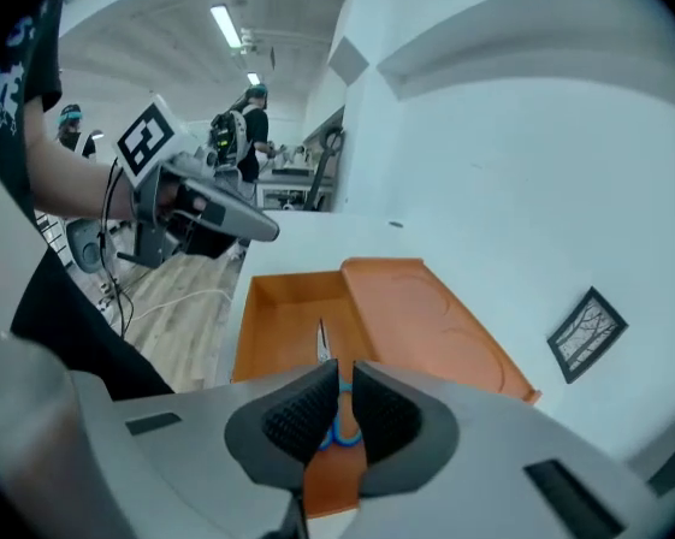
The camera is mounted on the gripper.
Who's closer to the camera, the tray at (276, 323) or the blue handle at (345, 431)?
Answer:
the blue handle
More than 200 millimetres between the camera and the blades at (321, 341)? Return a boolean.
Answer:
true
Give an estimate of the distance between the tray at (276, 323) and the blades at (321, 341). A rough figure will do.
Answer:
about 82 millimetres
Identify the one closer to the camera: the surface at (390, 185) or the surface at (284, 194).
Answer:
the surface at (390, 185)
